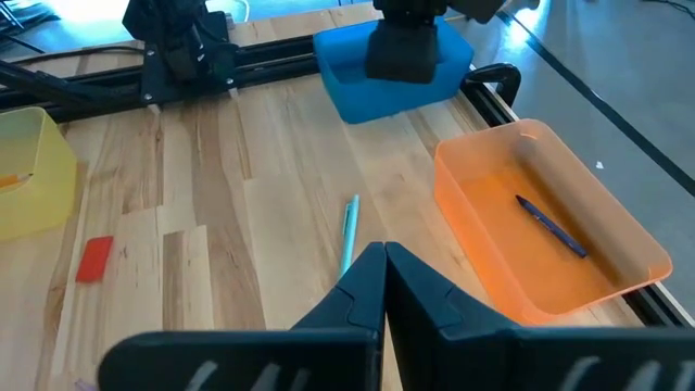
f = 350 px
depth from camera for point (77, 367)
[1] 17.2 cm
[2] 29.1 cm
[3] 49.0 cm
[2]
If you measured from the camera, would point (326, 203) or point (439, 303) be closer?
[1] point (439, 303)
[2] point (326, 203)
[1]
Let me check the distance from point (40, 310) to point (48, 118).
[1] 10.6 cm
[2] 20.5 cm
[2]
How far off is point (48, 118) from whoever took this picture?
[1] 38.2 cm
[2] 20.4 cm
[1]
